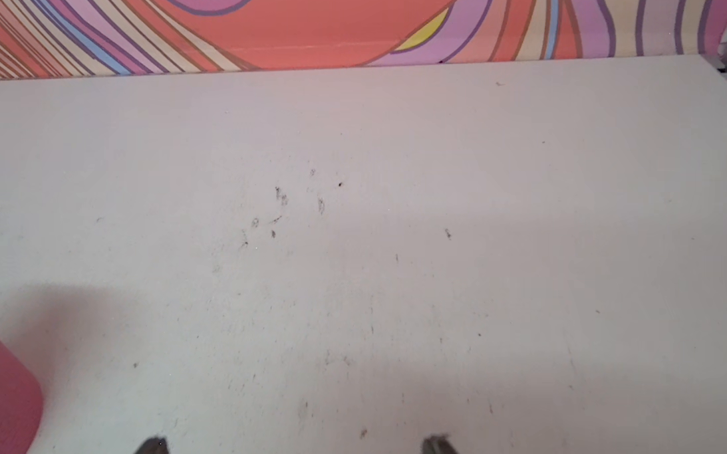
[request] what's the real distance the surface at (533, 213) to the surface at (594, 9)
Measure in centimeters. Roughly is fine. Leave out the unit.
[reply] 22
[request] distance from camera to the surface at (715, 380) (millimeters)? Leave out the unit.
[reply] 203
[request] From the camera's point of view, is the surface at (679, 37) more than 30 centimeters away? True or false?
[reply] true
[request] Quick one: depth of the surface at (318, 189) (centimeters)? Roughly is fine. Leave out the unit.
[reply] 28
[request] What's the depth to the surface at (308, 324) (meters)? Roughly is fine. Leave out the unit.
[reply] 0.22
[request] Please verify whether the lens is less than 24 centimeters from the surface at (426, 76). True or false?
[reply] false
